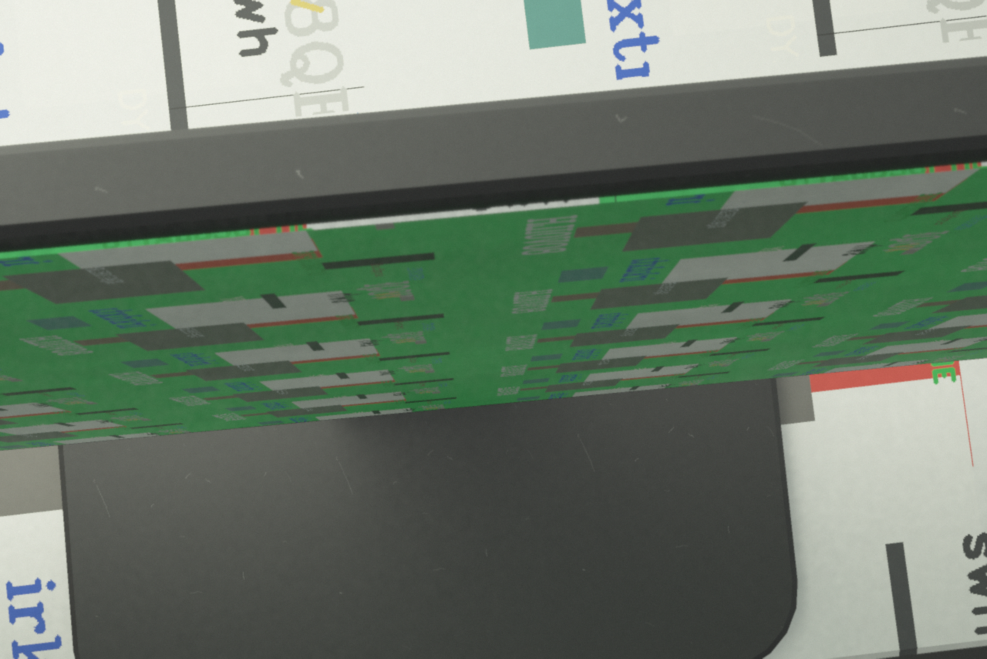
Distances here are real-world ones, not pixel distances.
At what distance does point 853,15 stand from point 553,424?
16.1 centimetres

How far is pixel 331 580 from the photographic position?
0.612 meters

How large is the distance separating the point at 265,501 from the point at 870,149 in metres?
0.457

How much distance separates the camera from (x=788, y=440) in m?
0.627

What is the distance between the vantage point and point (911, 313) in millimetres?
337

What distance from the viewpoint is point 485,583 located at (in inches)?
24.11

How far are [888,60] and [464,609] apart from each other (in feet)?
0.711

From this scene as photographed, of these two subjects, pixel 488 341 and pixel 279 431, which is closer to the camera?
pixel 488 341

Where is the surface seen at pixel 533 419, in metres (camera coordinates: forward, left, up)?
(0.617, -0.012, -0.027)

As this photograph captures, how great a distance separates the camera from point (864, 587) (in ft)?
2.045

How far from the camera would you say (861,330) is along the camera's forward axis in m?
0.364

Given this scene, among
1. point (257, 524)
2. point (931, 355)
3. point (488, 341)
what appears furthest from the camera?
point (257, 524)

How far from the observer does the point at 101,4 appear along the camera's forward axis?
63.8 centimetres

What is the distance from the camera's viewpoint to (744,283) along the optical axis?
10.36 inches

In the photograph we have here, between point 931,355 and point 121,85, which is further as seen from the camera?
point 121,85

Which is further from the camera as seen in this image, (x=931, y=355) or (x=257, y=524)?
(x=257, y=524)

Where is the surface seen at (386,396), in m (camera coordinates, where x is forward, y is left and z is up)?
(0.421, 0.022, -0.014)

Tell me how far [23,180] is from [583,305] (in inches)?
4.41

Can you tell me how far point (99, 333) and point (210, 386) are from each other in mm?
102

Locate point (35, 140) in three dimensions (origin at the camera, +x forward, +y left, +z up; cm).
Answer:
(63.4, 14.3, 5.9)

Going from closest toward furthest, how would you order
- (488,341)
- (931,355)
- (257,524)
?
(488,341)
(931,355)
(257,524)

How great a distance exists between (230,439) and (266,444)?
0.011 metres

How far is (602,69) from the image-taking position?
638 millimetres
